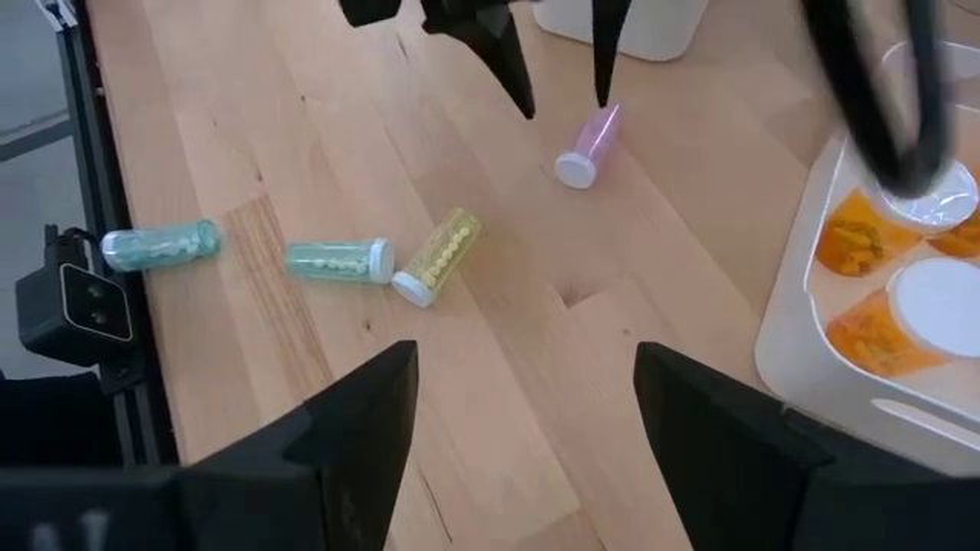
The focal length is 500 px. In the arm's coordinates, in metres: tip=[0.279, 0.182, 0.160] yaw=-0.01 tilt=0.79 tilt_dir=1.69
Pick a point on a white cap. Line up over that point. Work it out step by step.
White cap: pixel (934, 290)
Where the gripper would land: (552, 442)
Error right in the image ≈ 0.170 m
Error up in the image ≈ 0.056 m
Image right, in the arm's axes = (cos(yaw), sin(yaw)) = (cos(-0.01), sin(-0.01)) = (1.000, -0.010)
Image up, in the arm's axes = (-sin(yaw), cos(yaw)) = (0.010, 1.000)
Move = error right * image right + error up * image up = 0.170 * (1.000, -0.010) + 0.056 * (0.010, 1.000) = (0.171, 0.054) m
Target = tip + move = (0.279, 0.182) + (0.171, 0.054) = (0.450, 0.236) m
Distance to move = sqrt(0.171^2 + 0.054^2) = 0.179 m
Lined up already (within 0.02 m)? 0.179 >= 0.02, so no
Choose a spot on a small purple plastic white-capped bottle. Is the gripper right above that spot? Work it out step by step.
Small purple plastic white-capped bottle: pixel (576, 166)
Where the gripper would land: (552, 442)
Error right in the image ≈ 0.023 m
Error up in the image ≈ 0.169 m
Image right, in the arm's axes = (cos(yaw), sin(yaw)) = (cos(-0.01), sin(-0.01)) = (1.000, -0.010)
Image up, in the arm's axes = (-sin(yaw), cos(yaw)) = (0.010, 1.000)
Move = error right * image right + error up * image up = 0.023 * (1.000, -0.010) + 0.169 * (0.010, 1.000) = (0.025, 0.169) m
Target = tip + move = (0.279, 0.182) + (0.025, 0.169) = (0.304, 0.351) m
Distance to move = sqrt(0.025^2 + 0.169^2) = 0.171 m
Lined up (within 0.02 m)? 0.171 >= 0.02, so no
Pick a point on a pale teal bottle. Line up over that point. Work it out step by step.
Pale teal bottle: pixel (138, 250)
Where the gripper would land: (552, 442)
Error right in the image ≈ -0.255 m
Error up in the image ≈ 0.114 m
Image right, in the arm's axes = (cos(yaw), sin(yaw)) = (cos(-0.01), sin(-0.01)) = (1.000, -0.010)
Image up, in the arm's axes = (-sin(yaw), cos(yaw)) = (0.010, 1.000)
Move = error right * image right + error up * image up = -0.255 * (1.000, -0.010) + 0.114 * (0.010, 1.000) = (-0.254, 0.117) m
Target = tip + move = (0.279, 0.182) + (-0.254, 0.117) = (0.025, 0.299) m
Distance to move = sqrt((-0.254)^2 + 0.117^2) = 0.280 m
Lined up already (within 0.02 m)? 0.280 >= 0.02, so no
